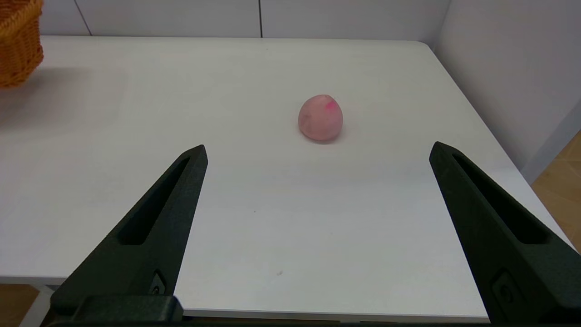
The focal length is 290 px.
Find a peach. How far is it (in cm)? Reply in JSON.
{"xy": [319, 116], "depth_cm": 37.1}
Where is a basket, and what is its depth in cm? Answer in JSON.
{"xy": [18, 41], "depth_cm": 42.5}
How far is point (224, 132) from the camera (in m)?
0.406
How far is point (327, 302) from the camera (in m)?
0.237
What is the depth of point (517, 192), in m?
0.323
